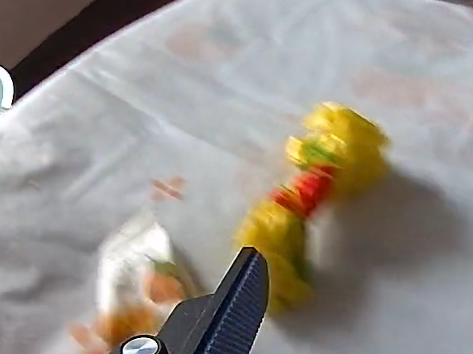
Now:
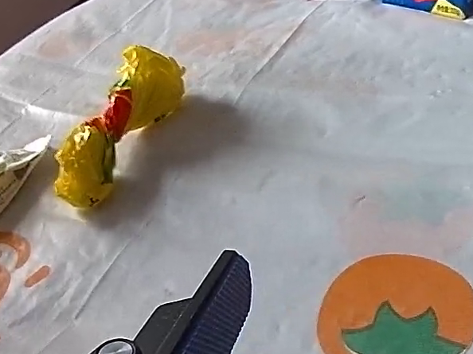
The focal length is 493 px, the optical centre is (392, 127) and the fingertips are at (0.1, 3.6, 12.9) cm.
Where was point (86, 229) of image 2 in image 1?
[276, 337]
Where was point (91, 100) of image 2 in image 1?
[251, 138]
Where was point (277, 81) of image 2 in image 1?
out of view
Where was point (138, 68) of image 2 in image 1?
[346, 140]
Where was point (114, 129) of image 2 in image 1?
[310, 211]
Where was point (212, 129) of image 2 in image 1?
[419, 221]
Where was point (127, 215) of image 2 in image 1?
[328, 326]
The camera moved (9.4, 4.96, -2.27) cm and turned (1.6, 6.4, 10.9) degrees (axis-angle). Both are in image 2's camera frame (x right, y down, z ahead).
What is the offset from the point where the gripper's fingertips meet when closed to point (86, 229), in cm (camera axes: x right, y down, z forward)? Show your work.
Same point in image 1: (276, 337)
Lens distortion: too large to triangulate
Depth ≈ 19.6 cm
Right of the camera ≈ -14.4 cm
Down from the camera ≈ 4.8 cm
From the fingertips = (right, down, depth) - fingertips = (-14.4, 4.8, 19.6) - (0.1, 3.6, 12.9) = (-14.5, 1.2, 6.7) cm
Between the fingers? no
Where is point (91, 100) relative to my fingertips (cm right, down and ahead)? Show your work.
Same point in image 1: (251, 138)
Lens distortion: too large to triangulate
Depth ≈ 28.8 cm
Right of the camera ≈ -20.3 cm
Down from the camera ≈ -1.8 cm
From the fingertips = (right, down, depth) - fingertips = (-20.3, -1.8, 28.8) - (0.1, 3.6, 12.9) = (-20.4, -5.4, 15.9) cm
Between the fingers? no
